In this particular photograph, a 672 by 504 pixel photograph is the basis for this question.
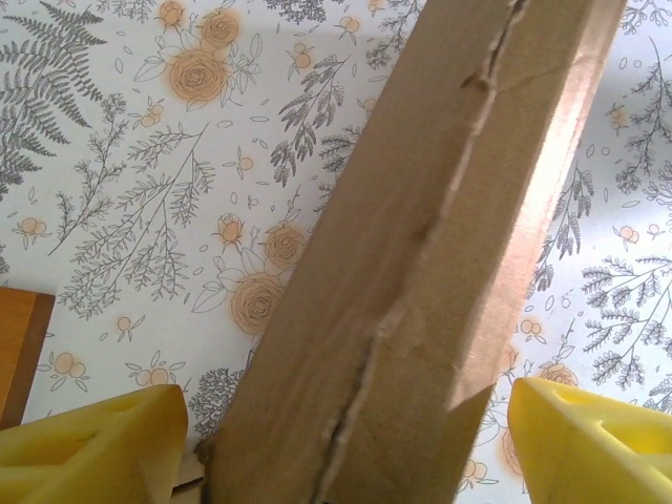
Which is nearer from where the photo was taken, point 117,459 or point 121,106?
point 117,459

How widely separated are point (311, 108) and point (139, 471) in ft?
0.862

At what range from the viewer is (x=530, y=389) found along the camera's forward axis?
83mm

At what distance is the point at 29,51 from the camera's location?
295mm

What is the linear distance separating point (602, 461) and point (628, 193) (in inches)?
11.48

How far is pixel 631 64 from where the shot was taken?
0.309 m

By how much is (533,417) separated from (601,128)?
0.292 m

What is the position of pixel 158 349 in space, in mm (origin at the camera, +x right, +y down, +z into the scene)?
(-116, 62, 260)

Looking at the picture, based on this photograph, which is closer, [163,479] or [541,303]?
[163,479]

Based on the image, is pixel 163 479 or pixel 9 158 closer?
pixel 163 479

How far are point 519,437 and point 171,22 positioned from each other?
34.4 cm

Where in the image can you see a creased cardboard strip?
(420,261)

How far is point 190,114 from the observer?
0.290 metres

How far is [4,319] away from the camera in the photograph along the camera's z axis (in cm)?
24.3

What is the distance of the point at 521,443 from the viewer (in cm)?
9.0

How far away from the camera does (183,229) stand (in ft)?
0.902

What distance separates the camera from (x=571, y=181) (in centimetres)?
29.0

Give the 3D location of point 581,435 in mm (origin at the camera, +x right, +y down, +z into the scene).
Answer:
(40, 30, 67)
